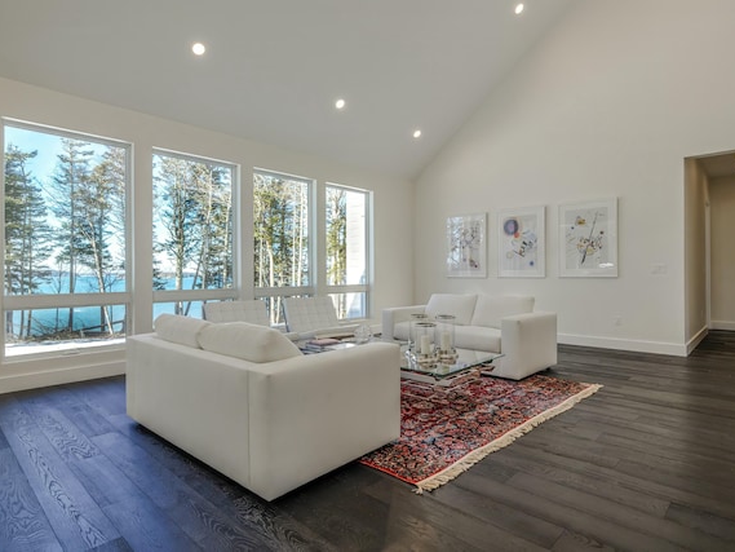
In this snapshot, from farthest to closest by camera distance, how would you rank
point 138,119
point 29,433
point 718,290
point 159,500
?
point 718,290 > point 138,119 > point 29,433 > point 159,500

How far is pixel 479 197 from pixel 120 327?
5.48 metres

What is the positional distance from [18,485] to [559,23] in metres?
7.63

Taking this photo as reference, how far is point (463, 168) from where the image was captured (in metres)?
7.45

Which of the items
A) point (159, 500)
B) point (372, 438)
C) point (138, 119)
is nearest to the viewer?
point (159, 500)

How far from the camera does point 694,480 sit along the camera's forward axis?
84.7 inches

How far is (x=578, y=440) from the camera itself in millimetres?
2697

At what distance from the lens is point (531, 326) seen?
4.25 m

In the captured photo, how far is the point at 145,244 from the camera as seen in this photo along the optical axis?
491cm

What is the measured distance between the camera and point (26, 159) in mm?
4284

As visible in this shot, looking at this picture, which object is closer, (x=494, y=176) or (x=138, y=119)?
(x=138, y=119)

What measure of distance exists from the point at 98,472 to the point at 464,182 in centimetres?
650

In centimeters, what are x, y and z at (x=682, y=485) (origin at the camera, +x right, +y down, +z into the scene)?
(155, 103, 210)

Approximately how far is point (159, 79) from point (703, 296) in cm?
827

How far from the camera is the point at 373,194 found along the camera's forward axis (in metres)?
7.60

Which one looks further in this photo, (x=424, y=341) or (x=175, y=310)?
(x=175, y=310)

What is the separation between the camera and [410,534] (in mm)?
1754

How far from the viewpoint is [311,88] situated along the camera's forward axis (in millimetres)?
5408

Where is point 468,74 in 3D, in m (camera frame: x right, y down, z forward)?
(1.49, -2.98, 6.40)

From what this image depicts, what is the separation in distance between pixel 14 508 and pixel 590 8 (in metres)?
7.70

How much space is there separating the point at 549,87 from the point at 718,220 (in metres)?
4.13

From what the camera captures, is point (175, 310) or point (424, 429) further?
point (175, 310)

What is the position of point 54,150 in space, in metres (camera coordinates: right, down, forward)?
(-3.11, -1.25, 4.44)
